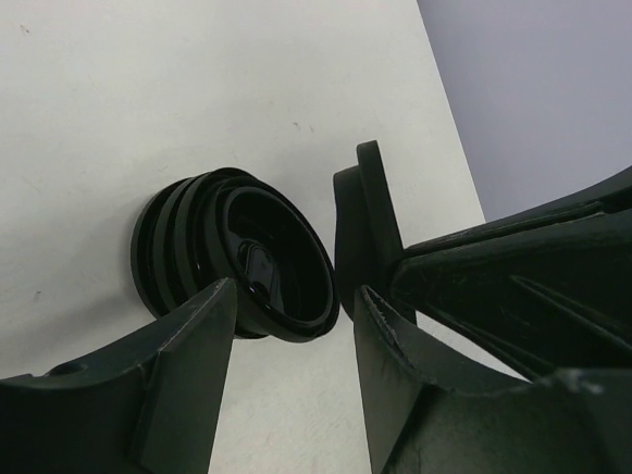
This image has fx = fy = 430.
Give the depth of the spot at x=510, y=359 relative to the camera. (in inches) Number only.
5.3

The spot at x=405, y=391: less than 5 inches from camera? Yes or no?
yes

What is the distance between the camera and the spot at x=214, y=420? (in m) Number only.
0.121

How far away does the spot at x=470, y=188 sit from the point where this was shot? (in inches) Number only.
21.7

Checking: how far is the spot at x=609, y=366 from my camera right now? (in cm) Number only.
12.6

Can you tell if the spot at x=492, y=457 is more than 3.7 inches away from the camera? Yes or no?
no

